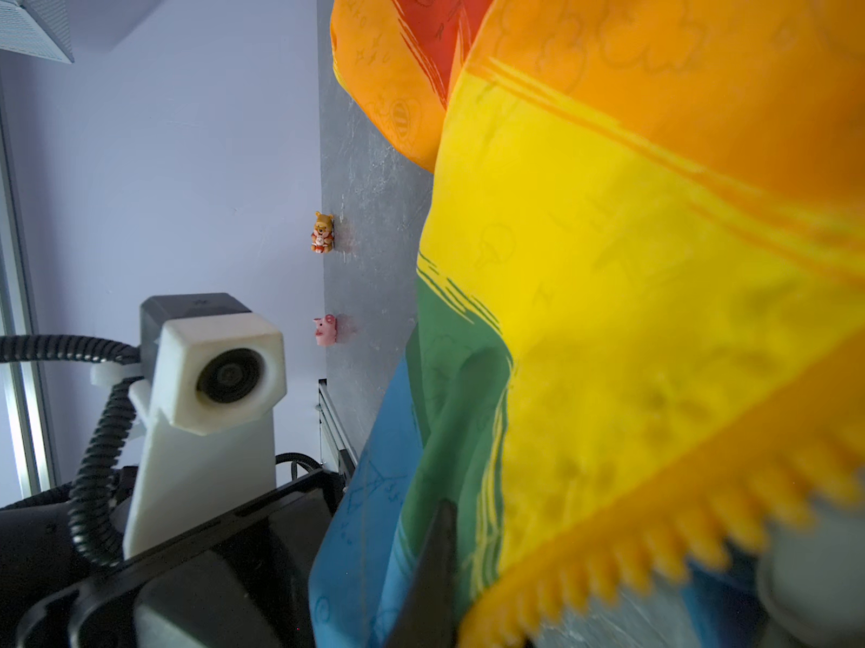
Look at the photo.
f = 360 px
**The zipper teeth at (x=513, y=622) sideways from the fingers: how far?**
That's 10 mm right.

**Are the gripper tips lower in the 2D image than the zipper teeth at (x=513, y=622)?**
No.

